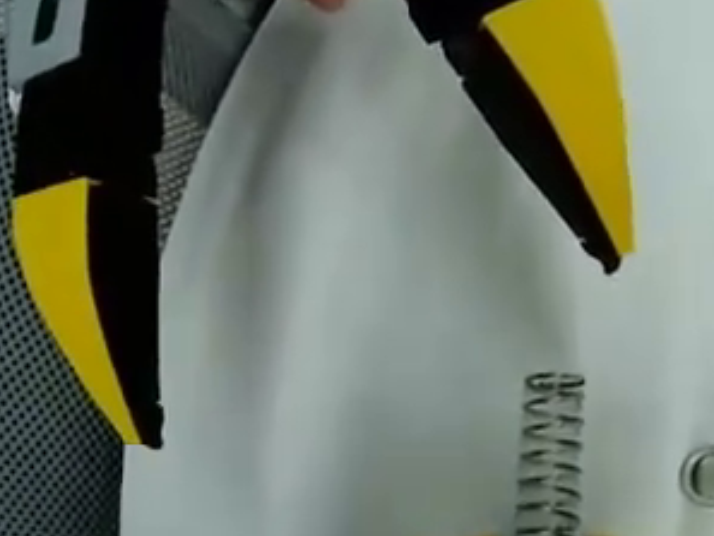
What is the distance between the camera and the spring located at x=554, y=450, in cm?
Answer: The spring located at x=554, y=450 is at a depth of 10.9cm.
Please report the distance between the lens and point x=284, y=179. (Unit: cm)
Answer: The distance from the camera to point x=284, y=179 is 17.2cm.
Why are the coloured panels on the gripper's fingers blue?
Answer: They're yellow, not blue.
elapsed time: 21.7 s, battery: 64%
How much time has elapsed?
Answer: The elapsed time is 21.7 s.
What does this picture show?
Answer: Two black and yellow gripper fingers reach over a pale surface with a metal coil spring near the bottom, a round metallic object at the right edge and dark dotted mesh on the left.
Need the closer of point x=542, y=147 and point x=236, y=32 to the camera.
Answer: Point x=542, y=147 and point x=236, y=32 differ in depth, and the closer of them is point x=542, y=147.
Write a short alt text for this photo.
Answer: A gripper with black and yellow fingers above a white surface and a coil spring.
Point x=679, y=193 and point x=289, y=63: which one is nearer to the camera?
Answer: Between point x=679, y=193 and point x=289, y=63, the lens is nearest to point x=679, y=193.
